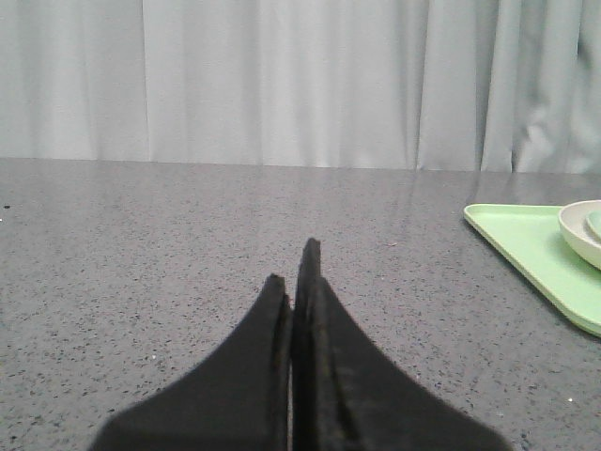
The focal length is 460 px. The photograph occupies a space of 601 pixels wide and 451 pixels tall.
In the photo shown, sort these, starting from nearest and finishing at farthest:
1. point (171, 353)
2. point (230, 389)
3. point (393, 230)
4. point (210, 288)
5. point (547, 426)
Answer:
point (230, 389), point (547, 426), point (171, 353), point (210, 288), point (393, 230)

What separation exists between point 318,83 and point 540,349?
0.534 meters

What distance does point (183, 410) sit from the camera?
0.190 feet

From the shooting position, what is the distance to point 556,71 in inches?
29.14

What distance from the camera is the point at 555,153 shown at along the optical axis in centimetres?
77.7

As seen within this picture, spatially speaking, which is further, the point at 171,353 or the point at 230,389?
the point at 171,353

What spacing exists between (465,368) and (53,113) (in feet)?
2.309

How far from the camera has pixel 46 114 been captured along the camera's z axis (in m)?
0.725

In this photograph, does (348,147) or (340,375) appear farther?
(348,147)

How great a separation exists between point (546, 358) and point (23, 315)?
336 mm

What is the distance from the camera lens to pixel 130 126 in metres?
0.735

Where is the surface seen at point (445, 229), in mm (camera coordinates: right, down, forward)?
(154, 27, 494)

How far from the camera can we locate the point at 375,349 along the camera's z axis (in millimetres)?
81

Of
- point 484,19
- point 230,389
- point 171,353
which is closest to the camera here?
point 230,389

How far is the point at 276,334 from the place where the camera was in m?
0.088

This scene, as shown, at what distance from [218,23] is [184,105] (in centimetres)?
13.5

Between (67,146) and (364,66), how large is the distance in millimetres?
490

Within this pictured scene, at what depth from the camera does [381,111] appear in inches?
29.40

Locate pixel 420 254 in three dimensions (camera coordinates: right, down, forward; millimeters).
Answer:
(110, 46, 428)

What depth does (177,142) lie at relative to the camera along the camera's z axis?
745 millimetres

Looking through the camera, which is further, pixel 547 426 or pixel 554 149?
pixel 554 149

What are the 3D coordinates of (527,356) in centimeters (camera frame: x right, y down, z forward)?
(13.8, 9.3, 28.4)

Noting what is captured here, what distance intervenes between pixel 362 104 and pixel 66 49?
46.0 cm
